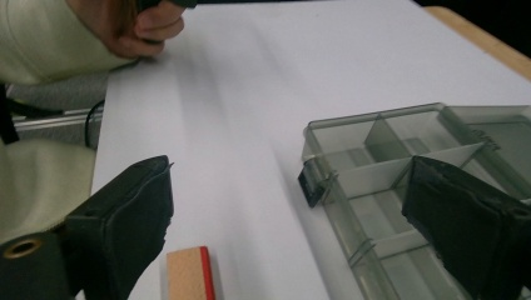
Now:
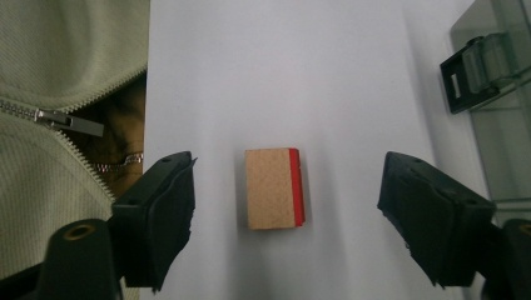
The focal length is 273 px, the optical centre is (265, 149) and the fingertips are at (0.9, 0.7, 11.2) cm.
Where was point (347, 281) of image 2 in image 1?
out of view
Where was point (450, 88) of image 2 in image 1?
[305, 191]
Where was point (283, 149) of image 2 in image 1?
[195, 247]
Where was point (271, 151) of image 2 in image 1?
[186, 251]
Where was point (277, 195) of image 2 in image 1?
[192, 283]
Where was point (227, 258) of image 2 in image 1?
out of view
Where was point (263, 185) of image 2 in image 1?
[181, 277]
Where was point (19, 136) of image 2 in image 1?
out of view
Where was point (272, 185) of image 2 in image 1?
[187, 276]
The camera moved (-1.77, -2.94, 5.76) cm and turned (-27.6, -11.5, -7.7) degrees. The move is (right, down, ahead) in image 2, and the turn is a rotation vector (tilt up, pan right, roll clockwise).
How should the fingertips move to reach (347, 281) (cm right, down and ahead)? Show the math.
Same point in image 1: out of view, so can't triangulate
Depth ~ 12.5 cm
Right of the camera = (x - centre x) * depth / focal length = (347 - 265) * 12.5 / 273 = 3.8 cm
Down from the camera = (y - centre y) * depth / focal length = (281 - 149) * 12.5 / 273 = 6.0 cm
From the fingertips = (right, down, depth) - fingertips = (3.8, 6.0, 12.5) - (0.9, 0.7, 11.2) = (2.9, 5.3, 1.3) cm
Would closing now pinch that exact spot? no
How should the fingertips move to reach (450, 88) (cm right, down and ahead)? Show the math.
Same point in image 1: (305, 191)
Lens distortion: small
Corrected for the turn = (305, 191) rotated by (27.6, 11.5, 7.7) degrees = (370, 64)
Parallax in x = 370 - 450 = -80 px
Pixels from centre = 370 - 265 = 105 px
Depth = (focal length * move right - pixels from centre * move ahead) / parallax = (273 * (-1.77) - 105 * 5.76) / (-80) = (-483.21 - 604.8) / (-80) = -1088.01 / (-80) = 13.6 cm
Right of the camera = (x - centre x) * depth / focal length = (450 - 265) * 13.6 / 273 = 9.2 cm
Down from the camera = (y - centre y) * depth / focal length = (88 - 149) * 13.6 / 273 = -3.0 cm
From the fingertips = (right, down, depth) - fingertips = (9.2, -3.0, 13.6) - (0.9, 0.7, 11.2) = (8.3, -3.7, 2.4) cm
Would closing now pinch that exact spot? no
